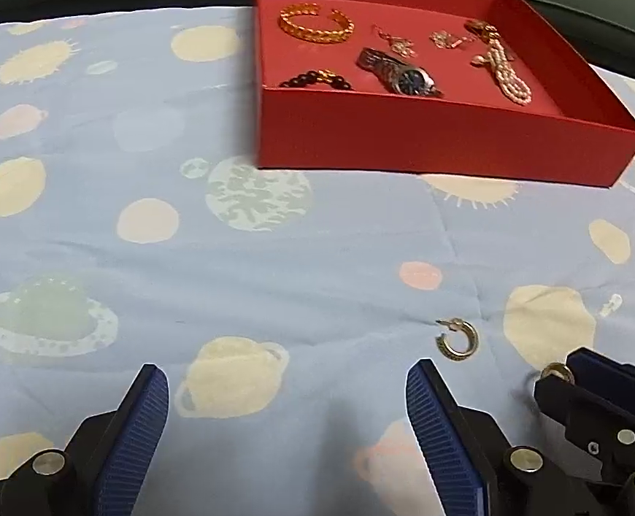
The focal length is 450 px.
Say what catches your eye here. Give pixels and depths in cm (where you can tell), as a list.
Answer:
- wristwatch (401,74): 27.6 cm
- pearl strand (506,79)
- gold bracelet (317,22)
- dark bead bracelet (315,77)

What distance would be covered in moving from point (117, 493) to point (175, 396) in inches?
3.20

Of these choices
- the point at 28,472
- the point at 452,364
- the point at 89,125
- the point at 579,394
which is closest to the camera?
the point at 28,472

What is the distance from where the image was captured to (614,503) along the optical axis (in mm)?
67

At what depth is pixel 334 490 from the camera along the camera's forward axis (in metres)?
0.14

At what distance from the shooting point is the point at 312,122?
203mm

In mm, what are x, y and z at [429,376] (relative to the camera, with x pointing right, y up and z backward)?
(28, -29, -107)

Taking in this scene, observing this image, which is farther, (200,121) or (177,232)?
(200,121)

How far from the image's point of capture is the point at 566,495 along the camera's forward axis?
0.214 ft

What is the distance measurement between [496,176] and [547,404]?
140 mm

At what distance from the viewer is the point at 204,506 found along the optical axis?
0.436ft

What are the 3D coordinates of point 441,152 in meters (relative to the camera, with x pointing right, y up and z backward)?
(0.065, 0.055, -0.228)

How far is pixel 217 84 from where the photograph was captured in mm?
268

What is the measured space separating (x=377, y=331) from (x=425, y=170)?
3.99 inches

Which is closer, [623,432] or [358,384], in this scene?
[623,432]

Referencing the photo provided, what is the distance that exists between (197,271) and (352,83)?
173 mm

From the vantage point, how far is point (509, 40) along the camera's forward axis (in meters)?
0.36

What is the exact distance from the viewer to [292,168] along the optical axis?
23.0cm
